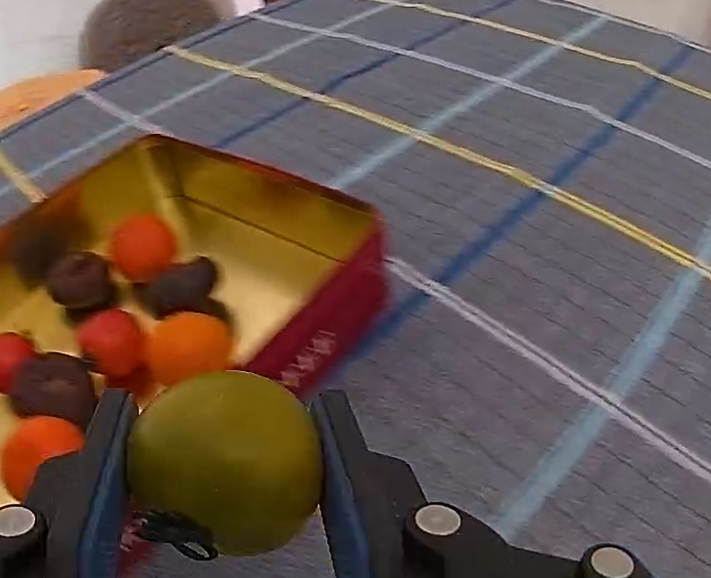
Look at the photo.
What is the distance between the surface at (344,92) and the surface at (78,537), measured point to point? Report lengths in centimeters. Answer in a sentence.
Answer:
The distance of the surface at (344,92) from the surface at (78,537) is about 43.5 centimeters.
Which of the surface at (320,442) and the surface at (56,323) is at the greater distance from the camera? Answer in a sentence.
Answer:
Between the surface at (320,442) and the surface at (56,323), the object deeper in the scene is the surface at (56,323).
Would you say the surface at (344,92) sits under 100 centimeters away from the camera? Yes or no?
Answer:
Yes.
